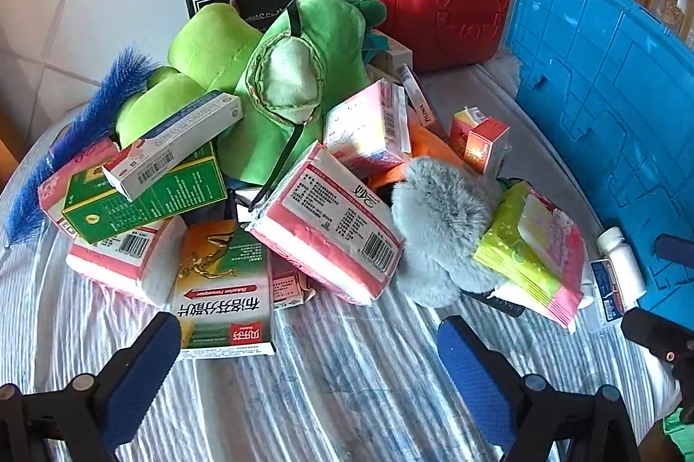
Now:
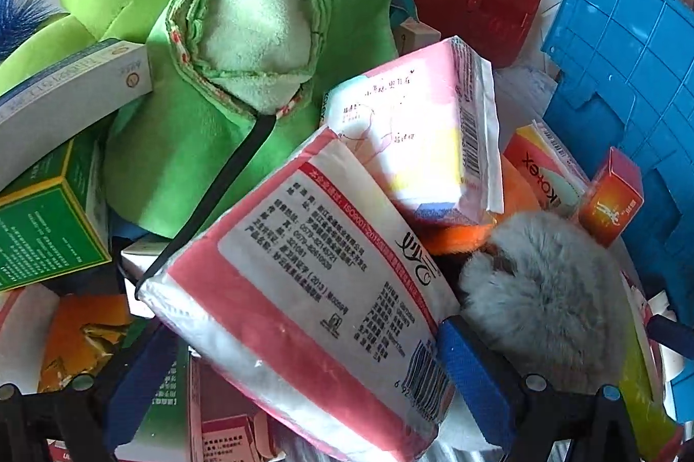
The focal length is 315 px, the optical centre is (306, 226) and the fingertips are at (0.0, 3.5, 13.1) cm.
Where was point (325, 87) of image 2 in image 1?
[325, 109]
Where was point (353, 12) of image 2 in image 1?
[339, 62]
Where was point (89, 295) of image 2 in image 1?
[205, 223]
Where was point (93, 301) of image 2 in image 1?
[209, 225]
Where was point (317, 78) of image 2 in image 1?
[323, 103]
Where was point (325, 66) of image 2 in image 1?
[326, 96]
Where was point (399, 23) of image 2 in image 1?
[374, 55]
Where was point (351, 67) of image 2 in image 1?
[340, 95]
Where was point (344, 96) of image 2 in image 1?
[334, 113]
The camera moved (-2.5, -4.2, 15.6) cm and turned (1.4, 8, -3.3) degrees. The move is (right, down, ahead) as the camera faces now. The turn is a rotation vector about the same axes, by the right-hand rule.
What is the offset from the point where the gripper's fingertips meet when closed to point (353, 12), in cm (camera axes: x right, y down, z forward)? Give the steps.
In image 1: (339, 62)
Lens distortion: too large to triangulate
Estimated depth ≈ 14.0 cm
Right of the camera ≈ 2.6 cm
Down from the camera ≈ -11.6 cm
Offset = (right, down, depth) - fingertips = (2.6, -11.6, 14.0) - (0.0, 3.5, 13.1) = (2.6, -15.1, 0.9) cm
Between the fingers? no
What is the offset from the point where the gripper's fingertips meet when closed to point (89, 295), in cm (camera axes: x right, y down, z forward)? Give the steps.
In image 1: (205, 223)
Lens distortion: too large to triangulate
Estimated depth ≈ 14.2 cm
Right of the camera ≈ -12.1 cm
Down from the camera ≈ 3.9 cm
Offset = (right, down, depth) - fingertips = (-12.1, 3.9, 14.2) - (0.0, 3.5, 13.1) = (-12.1, 0.4, 1.1) cm
Between the fingers? no
